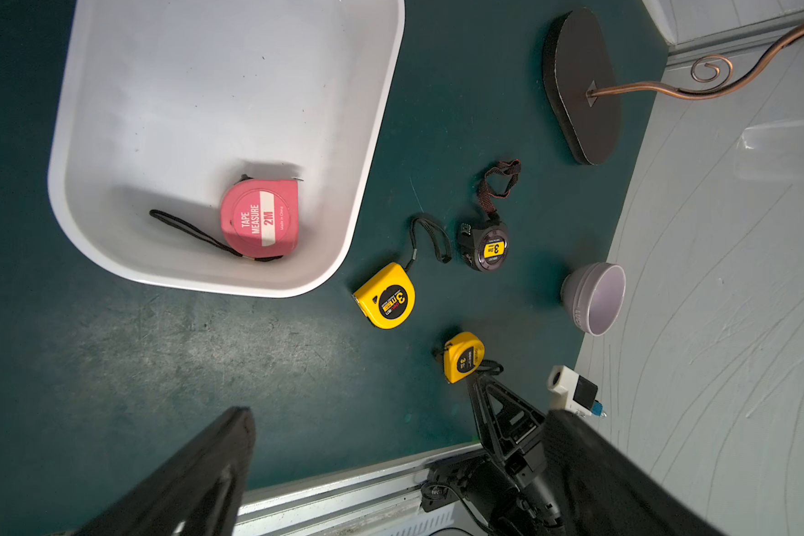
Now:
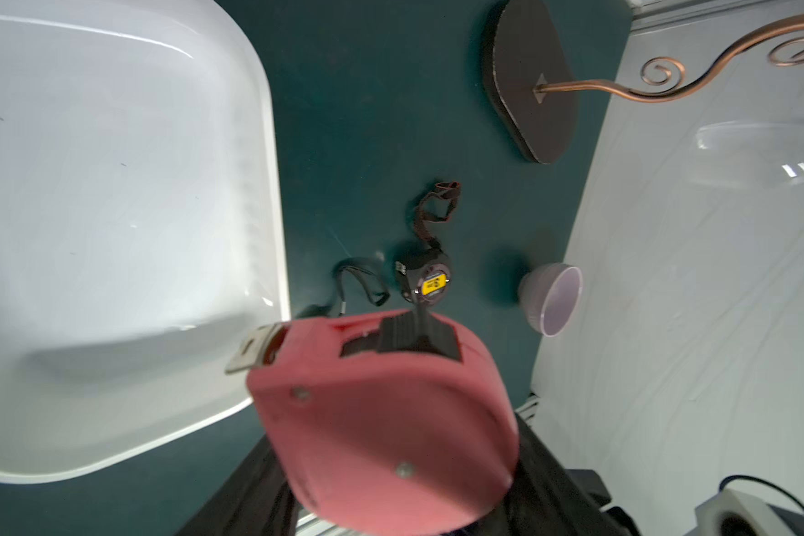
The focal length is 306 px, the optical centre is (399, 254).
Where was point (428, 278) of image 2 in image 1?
[489, 242]
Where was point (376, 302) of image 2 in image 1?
[441, 259]
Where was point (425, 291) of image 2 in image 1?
[486, 254]
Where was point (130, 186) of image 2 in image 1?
[275, 104]
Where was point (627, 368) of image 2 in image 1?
[673, 381]
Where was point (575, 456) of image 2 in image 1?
hidden
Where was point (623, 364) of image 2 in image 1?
[668, 377]
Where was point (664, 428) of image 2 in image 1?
[718, 447]
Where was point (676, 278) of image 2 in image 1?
[723, 288]
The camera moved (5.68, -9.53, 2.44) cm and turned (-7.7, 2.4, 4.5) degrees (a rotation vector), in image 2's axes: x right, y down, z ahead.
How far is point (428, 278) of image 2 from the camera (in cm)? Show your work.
Match in image 1: (489, 242)
Lens distortion: small
With the camera's turn undone = (489, 242) rotated by (7.7, -2.4, -4.5) degrees = (474, 194)
Disparity in y = 194 - 278 = -84 px
Pixels from centre = 194 - 254 = -60 px
Depth = (focal length * move down - pixels from centre * move ahead) / disparity = (306 * (-9.53) - (-60) * 2.44) / (-84) = (-2916.18 - (-146.4)) / (-84) = -2769.78 / (-84) = 33.0 cm
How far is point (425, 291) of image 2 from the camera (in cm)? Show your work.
Match in image 1: (486, 254)
Lens distortion: small
With the camera's turn undone = (486, 254) rotated by (7.7, -2.4, -4.5) degrees = (471, 207)
Disparity in y = 207 - 291 = -84 px
Pixels from centre = 207 - 254 = -47 px
Depth = (focal length * move down - pixels from centre * move ahead) / disparity = (306 * (-9.53) - (-47) * 2.44) / (-84) = (-2916.18 - (-114.68)) / (-84) = -2801.5 / (-84) = 33.4 cm
